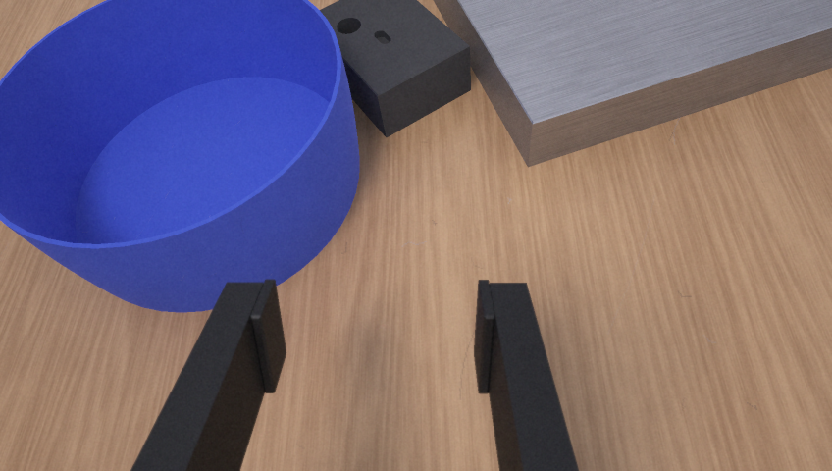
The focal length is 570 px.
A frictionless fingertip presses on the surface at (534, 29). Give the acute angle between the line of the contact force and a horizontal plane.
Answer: 90 deg
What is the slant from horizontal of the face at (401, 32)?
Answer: 0 deg
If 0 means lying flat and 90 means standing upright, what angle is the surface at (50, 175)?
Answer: 85 deg
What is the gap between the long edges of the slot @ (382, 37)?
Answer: 5 millimetres
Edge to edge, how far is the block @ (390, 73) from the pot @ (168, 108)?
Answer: 6 millimetres
